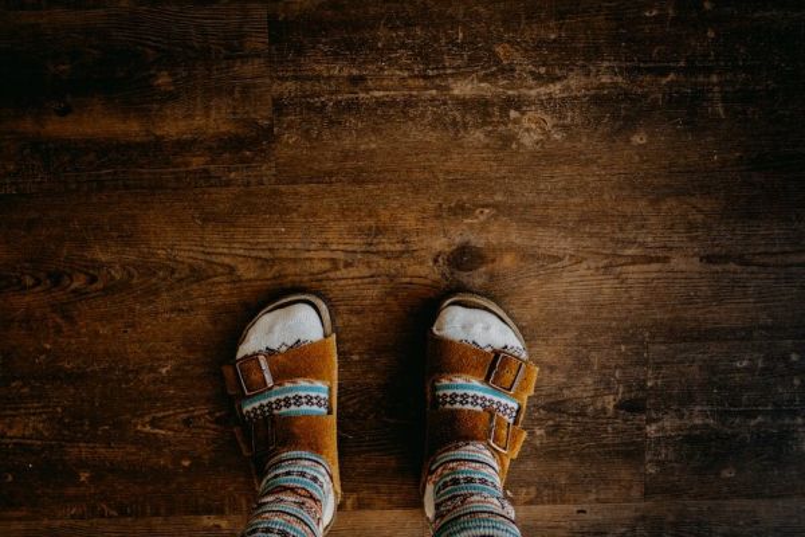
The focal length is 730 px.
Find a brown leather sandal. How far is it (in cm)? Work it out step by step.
Location: (277, 372)
Endpoints: (293, 294), (328, 528)
Size in pixels = √((328 - 293)² + (528 - 294)²) = 237 px
Actual size ≈ 23.0 cm
Depth = focal length × actual size / size in pixels = 730 × 23.0 / 237 = 70.8 cm
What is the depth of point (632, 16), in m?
0.69
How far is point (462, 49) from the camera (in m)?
0.69
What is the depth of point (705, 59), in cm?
69.7
